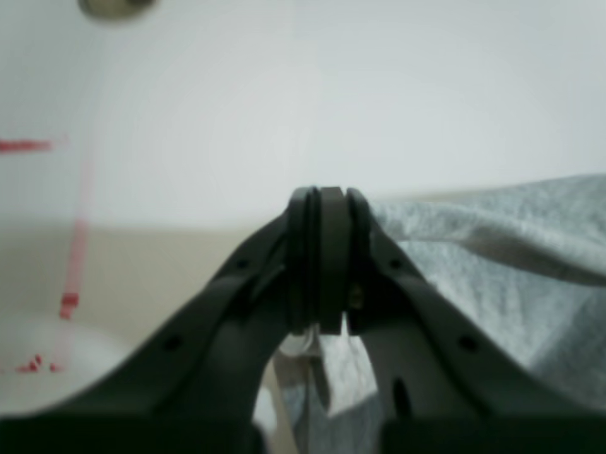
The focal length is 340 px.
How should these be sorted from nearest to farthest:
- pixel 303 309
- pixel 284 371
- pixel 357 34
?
pixel 303 309, pixel 284 371, pixel 357 34

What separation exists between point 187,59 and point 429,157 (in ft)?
0.663

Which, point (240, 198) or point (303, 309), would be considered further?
point (240, 198)

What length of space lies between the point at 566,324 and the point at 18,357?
32.8 cm

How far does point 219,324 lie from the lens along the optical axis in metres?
0.067

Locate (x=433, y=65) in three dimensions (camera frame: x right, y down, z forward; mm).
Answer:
(100, -124, 258)

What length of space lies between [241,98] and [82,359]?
0.202 metres

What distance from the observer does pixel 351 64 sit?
264 millimetres

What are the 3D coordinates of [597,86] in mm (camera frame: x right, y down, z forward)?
(220, -105, 241)

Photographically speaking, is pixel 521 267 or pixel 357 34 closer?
pixel 521 267

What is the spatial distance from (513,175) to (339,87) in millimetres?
139

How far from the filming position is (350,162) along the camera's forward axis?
23.8 cm

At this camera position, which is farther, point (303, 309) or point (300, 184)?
point (300, 184)

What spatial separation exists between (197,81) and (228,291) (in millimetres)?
240

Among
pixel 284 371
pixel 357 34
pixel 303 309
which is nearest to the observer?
pixel 303 309

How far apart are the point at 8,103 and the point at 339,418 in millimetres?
325

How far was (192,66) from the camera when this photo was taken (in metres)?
0.275

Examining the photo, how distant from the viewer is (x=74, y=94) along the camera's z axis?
0.893 ft

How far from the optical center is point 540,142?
9.10 inches

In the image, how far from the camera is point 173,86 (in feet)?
0.885

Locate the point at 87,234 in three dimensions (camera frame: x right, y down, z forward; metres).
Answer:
(-0.141, 0.005, 0.234)

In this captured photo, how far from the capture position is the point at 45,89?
10.83 inches

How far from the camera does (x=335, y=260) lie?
0.092 metres
